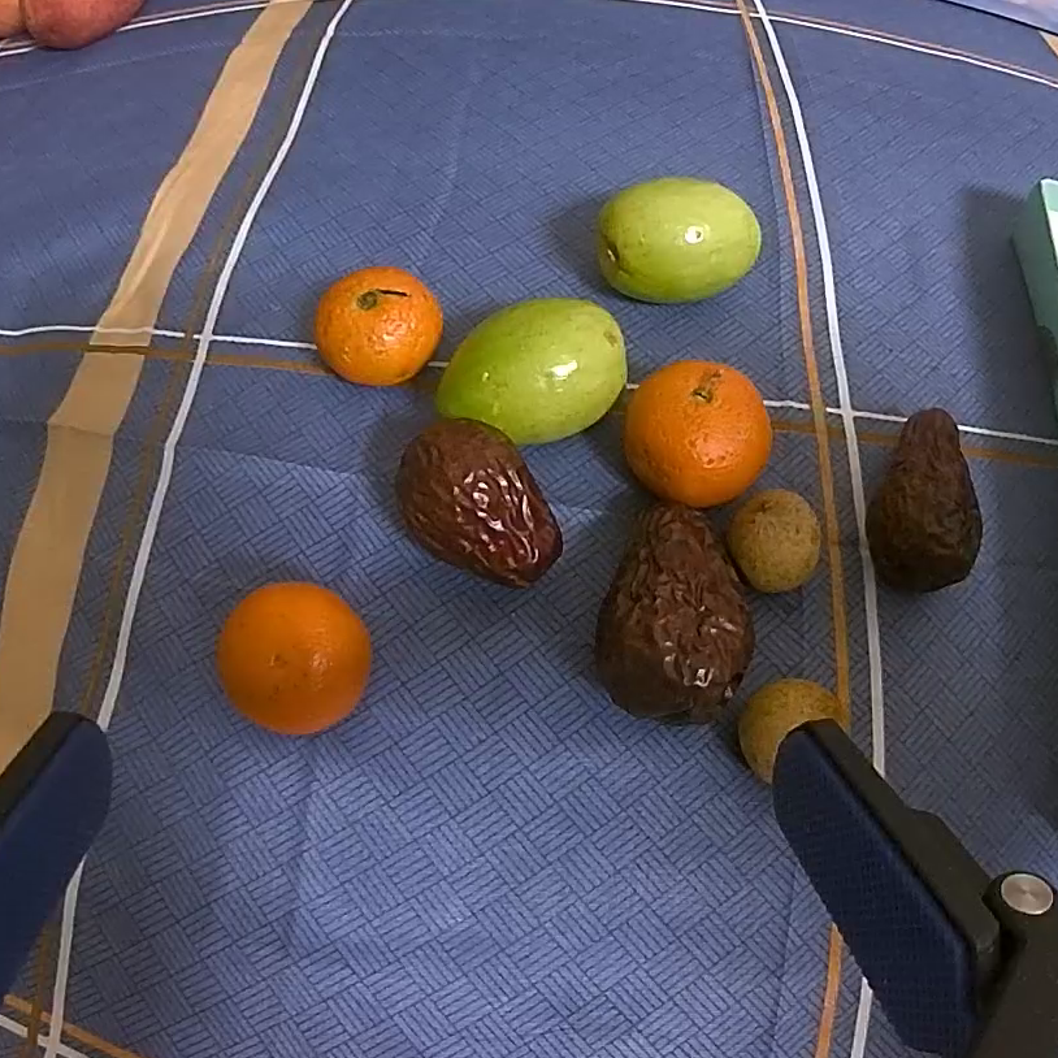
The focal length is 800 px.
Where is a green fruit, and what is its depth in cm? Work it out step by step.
Position in the image: (541, 371)
Edge pixels: (465, 339), (617, 397)
Apparent size = sqrt((617 - 465)^2 + (397 - 339)^2) = 163 px
Physical size: about 4.2 cm
Distance from the camera = focal length * physical size / apparent size = 800 * 4.2 / 163 = 20.6 cm
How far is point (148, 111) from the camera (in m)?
0.316
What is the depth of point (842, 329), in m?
0.225
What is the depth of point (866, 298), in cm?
23.0
